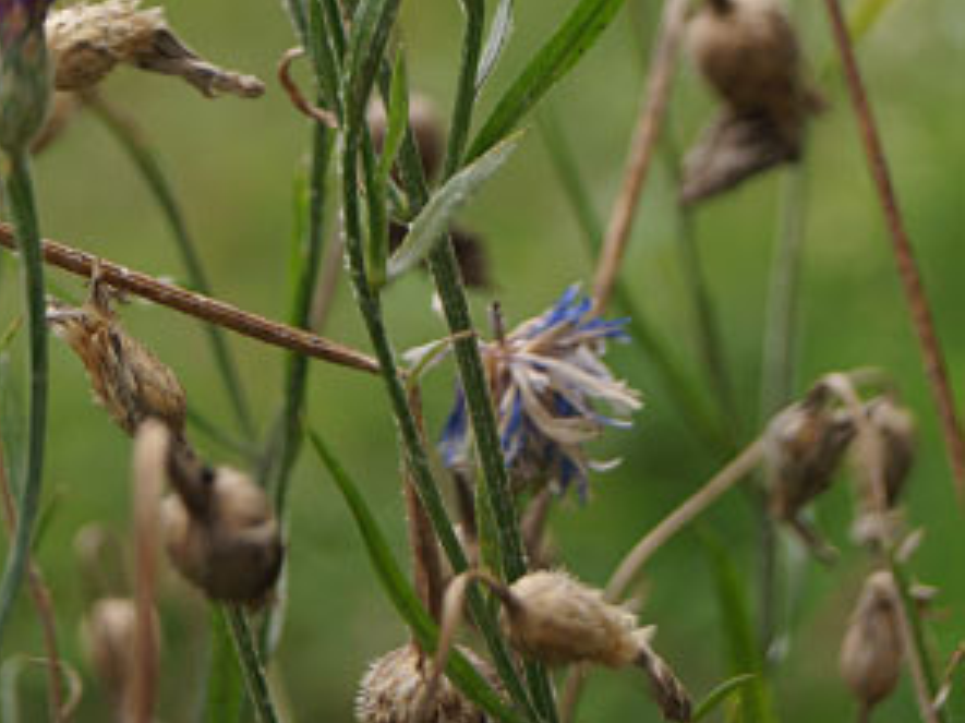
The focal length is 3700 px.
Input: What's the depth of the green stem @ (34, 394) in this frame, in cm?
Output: 39.3 cm, roughly.
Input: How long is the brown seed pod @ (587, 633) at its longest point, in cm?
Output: It comes to about 2.4 cm.
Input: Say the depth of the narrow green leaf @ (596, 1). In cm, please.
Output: Roughly 44.5 cm from the viewpoint.
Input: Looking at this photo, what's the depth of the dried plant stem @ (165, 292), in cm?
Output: 43.9 cm or so.
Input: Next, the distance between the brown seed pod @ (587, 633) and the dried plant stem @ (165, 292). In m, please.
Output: 0.064 m
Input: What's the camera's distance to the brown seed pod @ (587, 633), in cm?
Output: About 41.9 cm.
